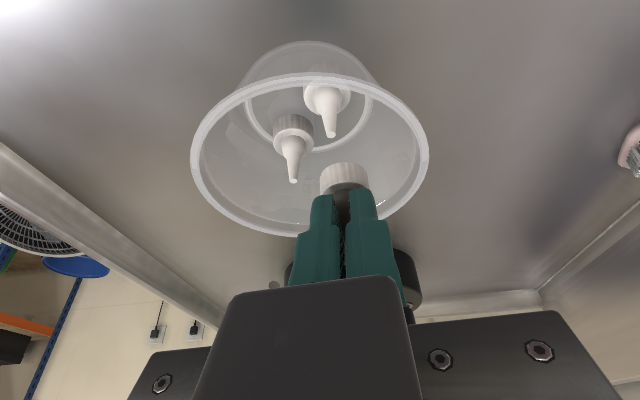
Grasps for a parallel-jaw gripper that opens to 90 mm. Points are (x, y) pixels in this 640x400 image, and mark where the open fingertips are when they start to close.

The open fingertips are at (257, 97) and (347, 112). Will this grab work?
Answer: No

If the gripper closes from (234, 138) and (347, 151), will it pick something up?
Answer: No

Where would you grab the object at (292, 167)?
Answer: [[255, 142], [329, 141]]

